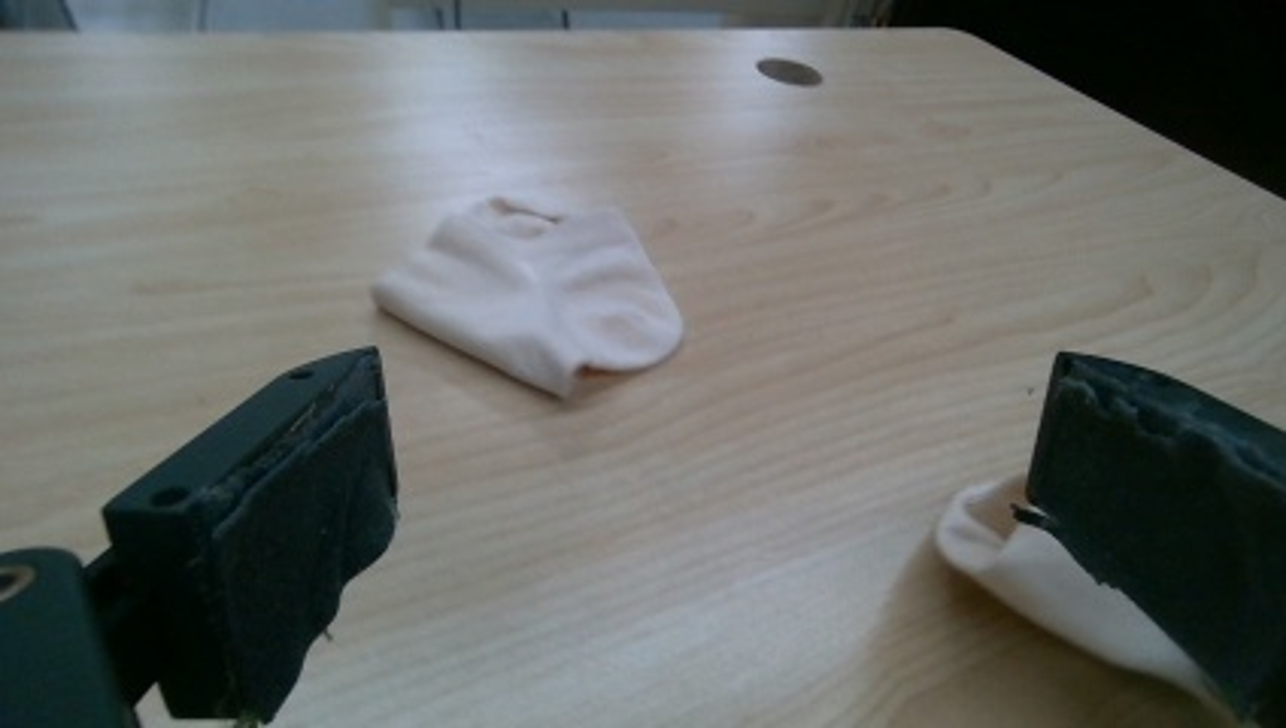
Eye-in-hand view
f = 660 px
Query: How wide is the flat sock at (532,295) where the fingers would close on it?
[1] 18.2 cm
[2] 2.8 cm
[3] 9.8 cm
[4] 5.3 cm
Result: [3]
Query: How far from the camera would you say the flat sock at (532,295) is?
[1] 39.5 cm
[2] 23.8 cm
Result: [2]
